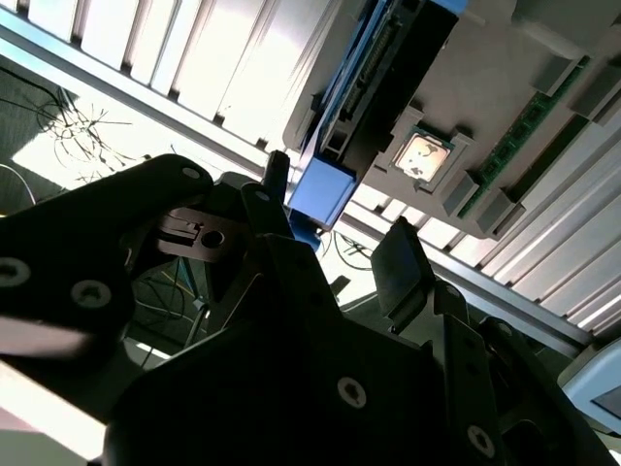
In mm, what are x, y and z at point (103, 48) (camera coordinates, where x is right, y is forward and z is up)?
(-158, 291, 141)

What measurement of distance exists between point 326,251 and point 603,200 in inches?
43.49

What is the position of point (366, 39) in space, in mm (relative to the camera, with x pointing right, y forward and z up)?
(25, 168, 85)

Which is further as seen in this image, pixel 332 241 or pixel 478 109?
pixel 332 241

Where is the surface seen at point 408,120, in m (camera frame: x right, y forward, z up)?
(0.075, 0.289, 0.083)

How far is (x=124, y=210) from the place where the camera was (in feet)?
0.27

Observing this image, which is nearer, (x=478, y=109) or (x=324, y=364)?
(x=324, y=364)

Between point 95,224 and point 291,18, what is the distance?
25.0 centimetres

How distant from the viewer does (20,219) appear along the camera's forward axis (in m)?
0.07

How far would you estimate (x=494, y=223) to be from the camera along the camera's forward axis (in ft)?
1.03

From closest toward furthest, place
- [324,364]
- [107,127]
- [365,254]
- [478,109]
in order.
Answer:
1. [324,364]
2. [478,109]
3. [107,127]
4. [365,254]

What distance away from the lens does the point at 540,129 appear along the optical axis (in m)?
0.29

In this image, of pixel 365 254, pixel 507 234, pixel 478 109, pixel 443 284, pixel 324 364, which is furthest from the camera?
pixel 365 254

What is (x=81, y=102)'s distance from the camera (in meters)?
1.17

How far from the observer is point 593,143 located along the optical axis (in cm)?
30.4

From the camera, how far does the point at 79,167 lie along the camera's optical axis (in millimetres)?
1284

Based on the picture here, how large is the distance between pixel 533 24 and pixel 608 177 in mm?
245

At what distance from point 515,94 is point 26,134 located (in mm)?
1445

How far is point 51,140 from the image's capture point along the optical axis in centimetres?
123.8

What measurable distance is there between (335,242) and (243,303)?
129.5 centimetres

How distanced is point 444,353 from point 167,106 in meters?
0.30

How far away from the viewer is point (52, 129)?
3.996 feet

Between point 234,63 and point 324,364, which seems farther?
point 234,63
